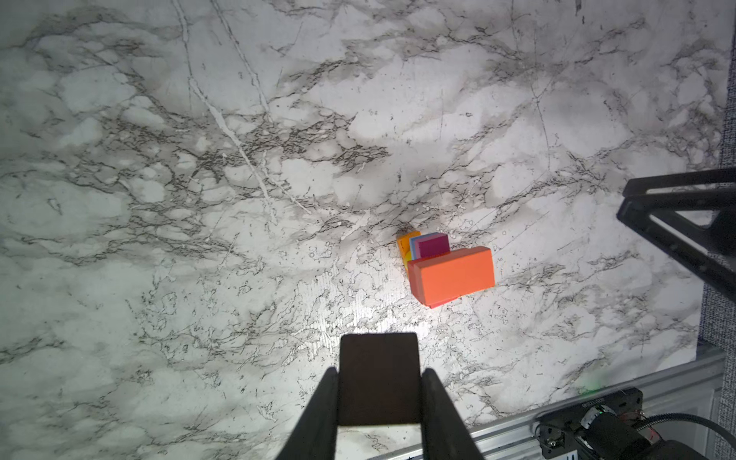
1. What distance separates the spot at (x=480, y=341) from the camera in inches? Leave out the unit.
14.6
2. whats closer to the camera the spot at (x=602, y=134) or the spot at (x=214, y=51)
spot at (x=214, y=51)
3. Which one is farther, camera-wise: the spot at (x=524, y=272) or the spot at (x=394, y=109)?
spot at (x=524, y=272)
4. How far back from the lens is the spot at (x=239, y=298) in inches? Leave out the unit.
11.7
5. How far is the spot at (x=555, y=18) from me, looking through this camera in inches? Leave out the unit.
12.9
